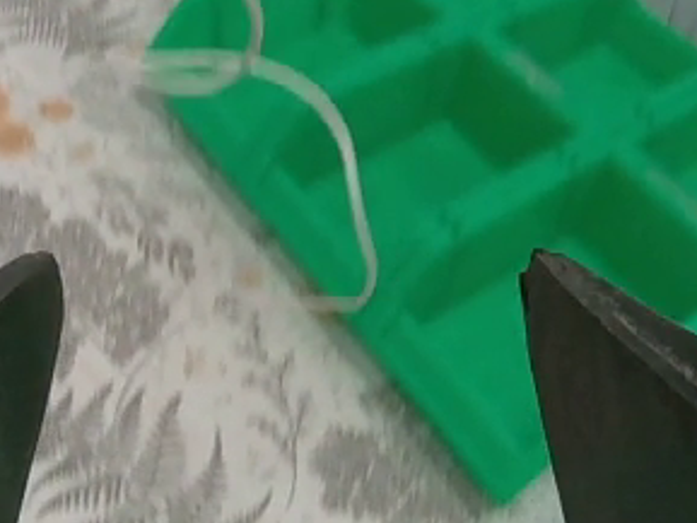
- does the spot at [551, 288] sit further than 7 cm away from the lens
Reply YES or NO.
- YES
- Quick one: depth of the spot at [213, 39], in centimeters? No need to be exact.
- 63 cm
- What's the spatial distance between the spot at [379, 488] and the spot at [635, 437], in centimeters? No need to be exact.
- 40 cm
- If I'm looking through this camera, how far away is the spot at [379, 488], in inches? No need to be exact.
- 20 in
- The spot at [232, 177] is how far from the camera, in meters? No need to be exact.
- 0.57 m
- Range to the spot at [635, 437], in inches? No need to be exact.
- 4 in
